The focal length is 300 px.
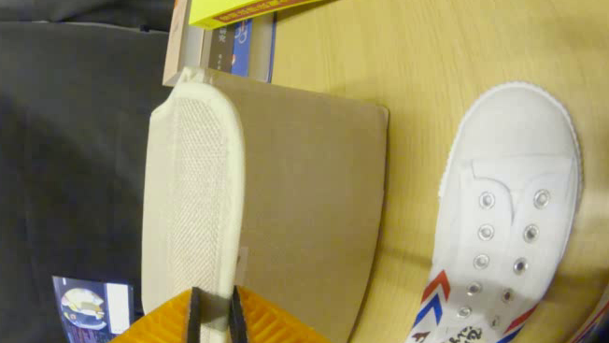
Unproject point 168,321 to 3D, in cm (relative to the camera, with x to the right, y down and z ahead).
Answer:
(-4.9, 7.0, 9.7)

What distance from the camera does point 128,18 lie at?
2.322 ft

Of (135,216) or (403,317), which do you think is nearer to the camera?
(403,317)

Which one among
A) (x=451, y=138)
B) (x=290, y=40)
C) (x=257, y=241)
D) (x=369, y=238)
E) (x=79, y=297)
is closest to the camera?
(x=257, y=241)

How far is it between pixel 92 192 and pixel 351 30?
3.152ft

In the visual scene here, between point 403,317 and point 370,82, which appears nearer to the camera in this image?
point 403,317

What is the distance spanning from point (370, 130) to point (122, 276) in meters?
1.112

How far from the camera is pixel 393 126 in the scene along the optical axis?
0.251m

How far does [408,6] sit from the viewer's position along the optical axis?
0.730 feet

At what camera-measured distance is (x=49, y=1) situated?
1.684ft

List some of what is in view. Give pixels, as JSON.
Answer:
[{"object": "shoe", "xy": [192, 189]}]

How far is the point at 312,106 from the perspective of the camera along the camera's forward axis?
0.192 meters

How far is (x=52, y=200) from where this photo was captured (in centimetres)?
75.2

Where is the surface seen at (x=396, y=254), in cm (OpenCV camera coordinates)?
(7.9, 7.7, 23.2)

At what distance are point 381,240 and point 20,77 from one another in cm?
112.0

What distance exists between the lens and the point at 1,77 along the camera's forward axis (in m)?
0.563

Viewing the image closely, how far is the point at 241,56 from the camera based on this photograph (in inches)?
15.91

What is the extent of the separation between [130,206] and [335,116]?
0.935m
